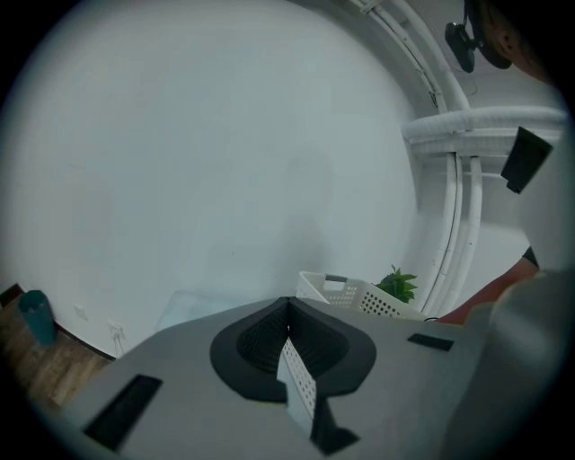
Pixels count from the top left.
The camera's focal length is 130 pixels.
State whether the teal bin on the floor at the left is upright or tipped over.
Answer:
Upright
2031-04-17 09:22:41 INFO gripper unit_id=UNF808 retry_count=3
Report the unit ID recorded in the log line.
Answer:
The unit ID is UNF808.
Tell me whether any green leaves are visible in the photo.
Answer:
Yes, green leaves are visible.
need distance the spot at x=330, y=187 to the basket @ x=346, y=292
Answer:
approx. 40.8 centimetres
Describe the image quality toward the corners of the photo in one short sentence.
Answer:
The corners fade to black, with a dark rounded vignette from the wide-angle lens.
